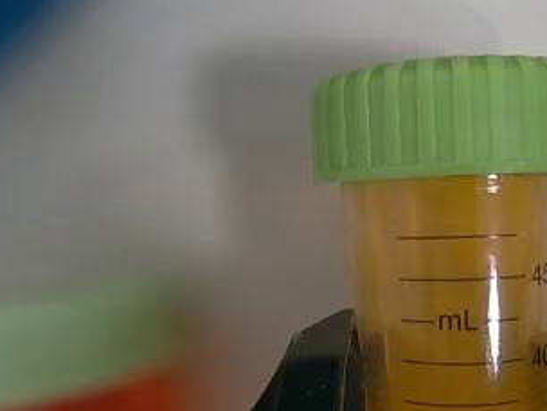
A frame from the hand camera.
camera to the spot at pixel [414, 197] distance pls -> In camera coordinates, the spot at pixel [414, 197] has a depth of 7.9 centimetres.
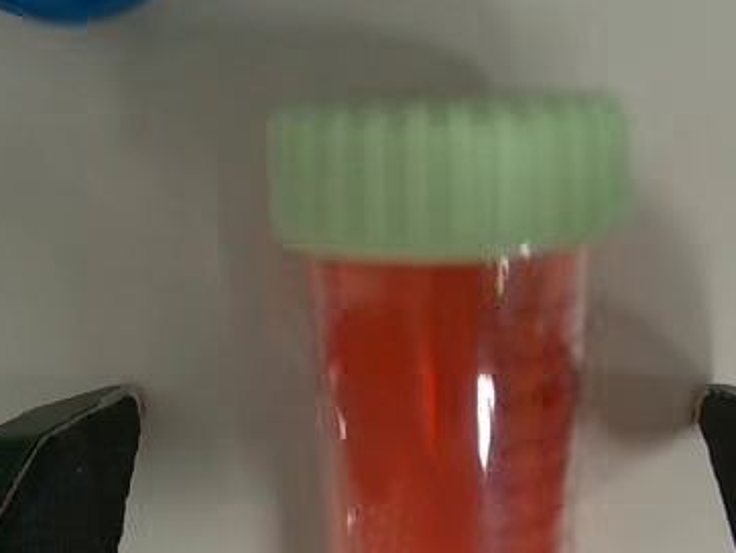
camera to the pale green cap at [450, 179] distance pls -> In camera coordinates, the pale green cap at [450, 179] has a depth of 7.3 centimetres.
